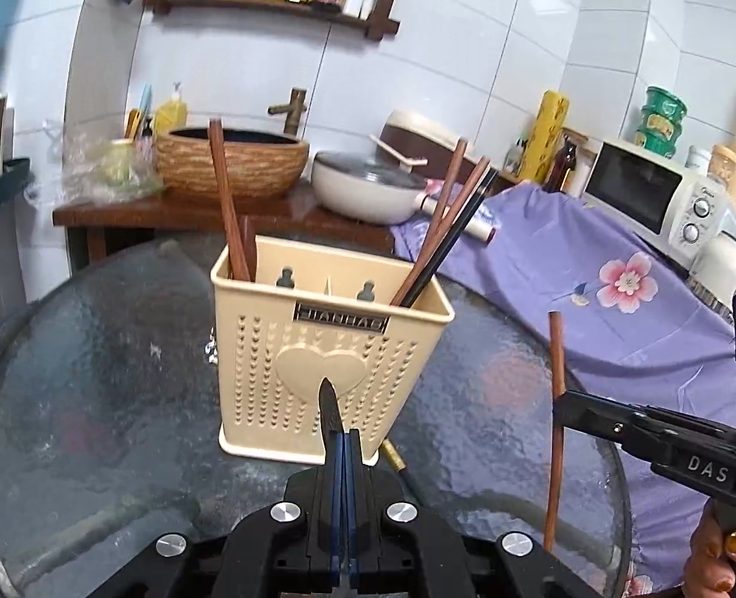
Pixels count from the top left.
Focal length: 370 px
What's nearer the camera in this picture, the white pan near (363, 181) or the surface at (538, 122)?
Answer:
the white pan near (363, 181)
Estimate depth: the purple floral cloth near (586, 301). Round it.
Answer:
76 cm
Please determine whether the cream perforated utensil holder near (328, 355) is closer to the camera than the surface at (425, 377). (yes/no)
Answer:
yes
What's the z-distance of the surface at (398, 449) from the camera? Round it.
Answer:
31 cm
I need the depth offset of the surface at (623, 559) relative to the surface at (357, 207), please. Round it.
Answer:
-57 cm
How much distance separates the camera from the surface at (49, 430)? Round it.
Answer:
21 cm
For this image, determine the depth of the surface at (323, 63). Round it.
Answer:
97 cm
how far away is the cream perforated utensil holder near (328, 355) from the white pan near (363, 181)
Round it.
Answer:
62 cm
